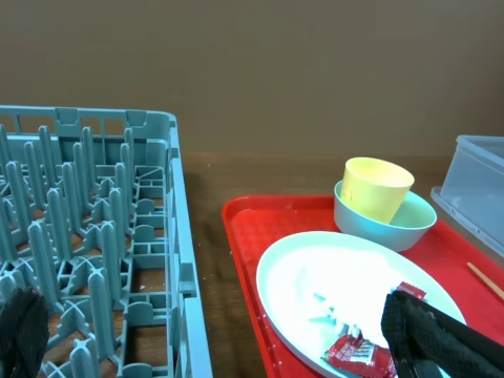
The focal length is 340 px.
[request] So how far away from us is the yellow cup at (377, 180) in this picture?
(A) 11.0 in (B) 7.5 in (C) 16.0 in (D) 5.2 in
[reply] C
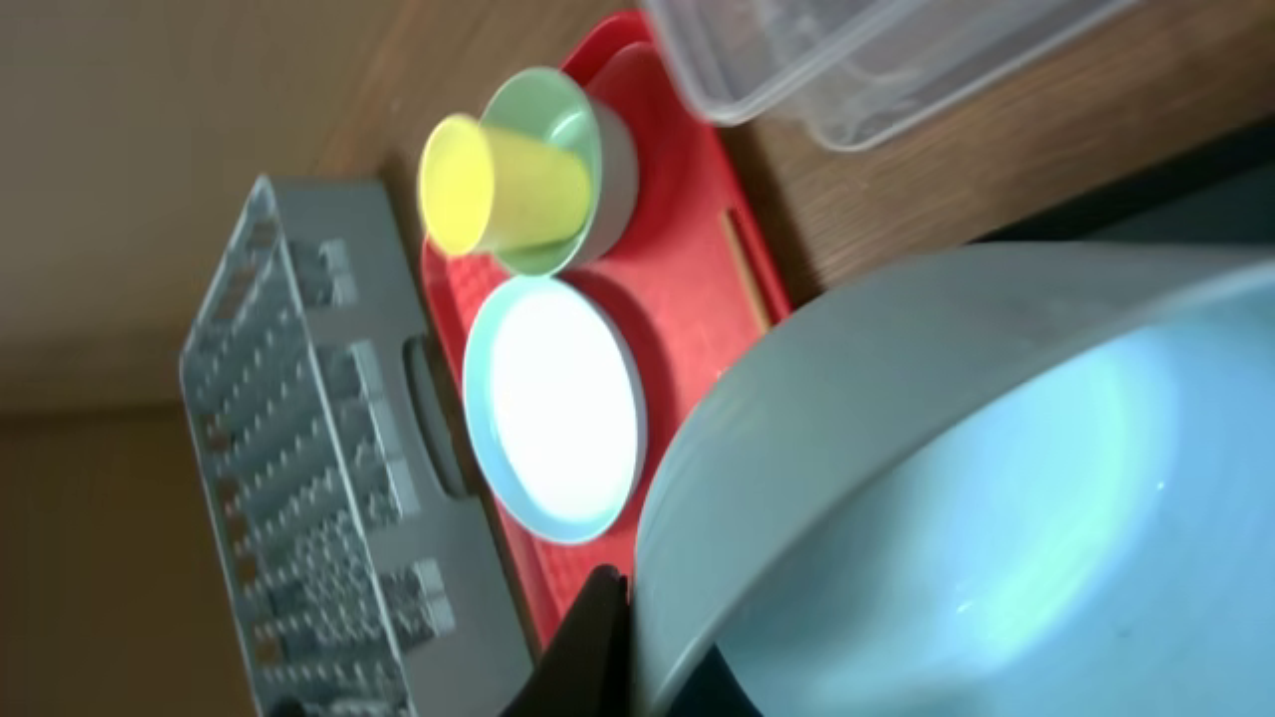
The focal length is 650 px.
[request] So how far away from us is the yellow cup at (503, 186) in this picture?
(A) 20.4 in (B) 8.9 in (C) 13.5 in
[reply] C
